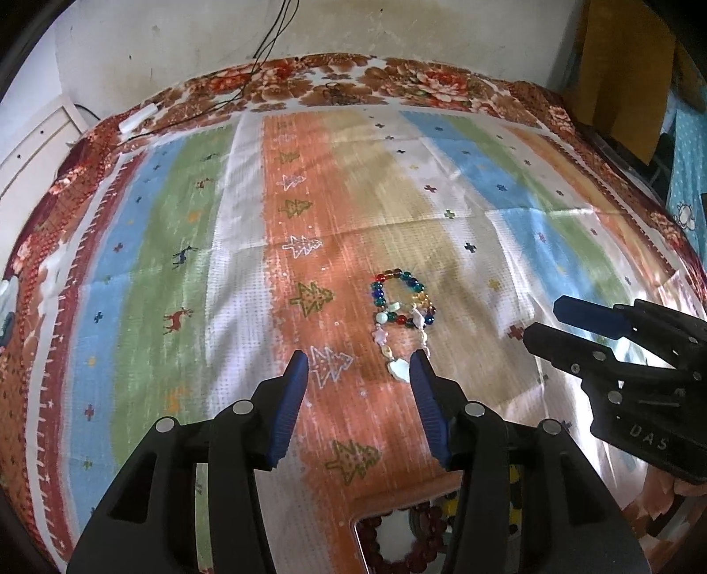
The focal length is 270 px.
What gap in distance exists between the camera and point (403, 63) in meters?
0.658

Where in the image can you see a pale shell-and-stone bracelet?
(400, 348)

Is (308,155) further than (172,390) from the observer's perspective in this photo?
Yes

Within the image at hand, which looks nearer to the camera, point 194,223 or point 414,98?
point 194,223

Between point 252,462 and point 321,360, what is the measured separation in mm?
161

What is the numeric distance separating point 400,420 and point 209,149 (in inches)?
20.95

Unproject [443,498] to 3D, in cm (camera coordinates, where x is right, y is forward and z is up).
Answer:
(6.4, 15.3, -15.5)

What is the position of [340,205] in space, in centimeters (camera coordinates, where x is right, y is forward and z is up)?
(-2.2, 33.2, 10.9)

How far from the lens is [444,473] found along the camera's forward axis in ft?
0.559

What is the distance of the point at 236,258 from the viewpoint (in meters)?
0.274

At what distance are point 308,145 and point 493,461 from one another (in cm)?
48.2

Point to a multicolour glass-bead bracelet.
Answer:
(404,293)

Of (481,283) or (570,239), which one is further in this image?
(570,239)

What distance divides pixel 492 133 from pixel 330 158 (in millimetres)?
461

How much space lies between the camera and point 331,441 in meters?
0.184

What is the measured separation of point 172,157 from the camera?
1.323 feet

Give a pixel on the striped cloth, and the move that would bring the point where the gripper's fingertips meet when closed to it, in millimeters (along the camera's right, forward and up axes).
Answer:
(185, 247), offset (-207, 146, 88)

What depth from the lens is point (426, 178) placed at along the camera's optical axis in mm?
378

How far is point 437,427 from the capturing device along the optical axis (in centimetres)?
7.7

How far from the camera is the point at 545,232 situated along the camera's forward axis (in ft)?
1.113
